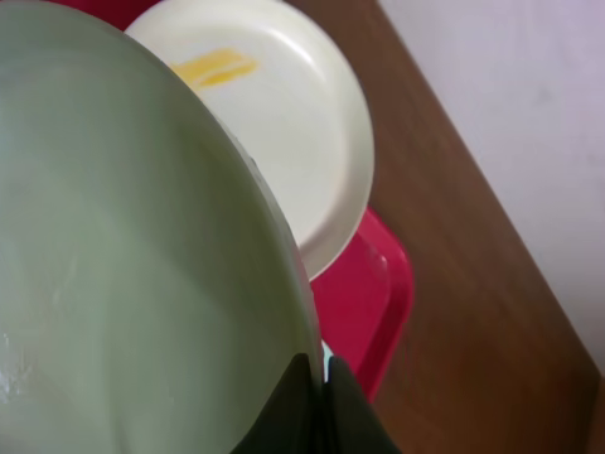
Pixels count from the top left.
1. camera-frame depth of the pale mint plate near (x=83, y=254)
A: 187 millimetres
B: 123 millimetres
B: 123 millimetres
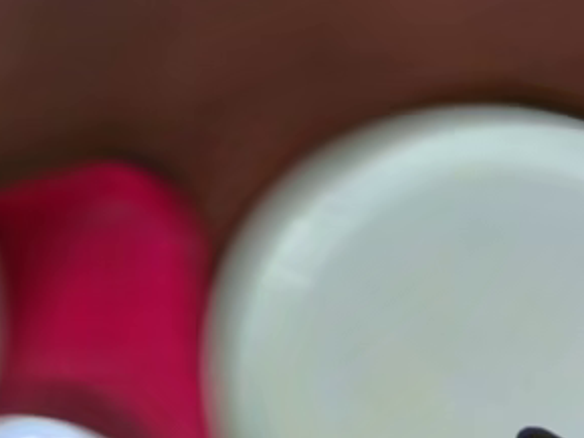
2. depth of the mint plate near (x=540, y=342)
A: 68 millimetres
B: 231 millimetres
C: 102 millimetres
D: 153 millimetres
B: 231 millimetres
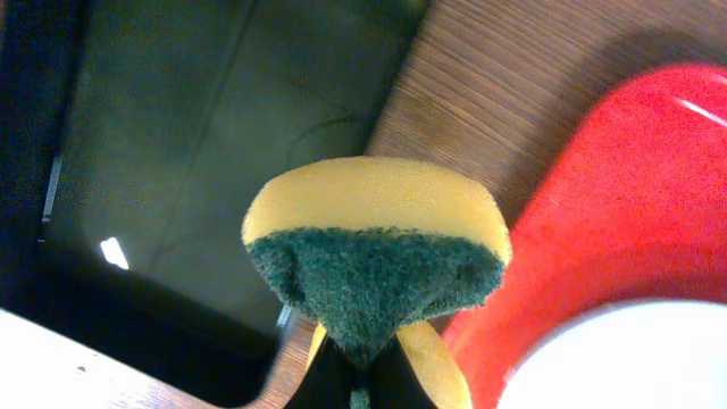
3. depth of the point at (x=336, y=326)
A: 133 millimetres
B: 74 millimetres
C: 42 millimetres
B: 74 millimetres
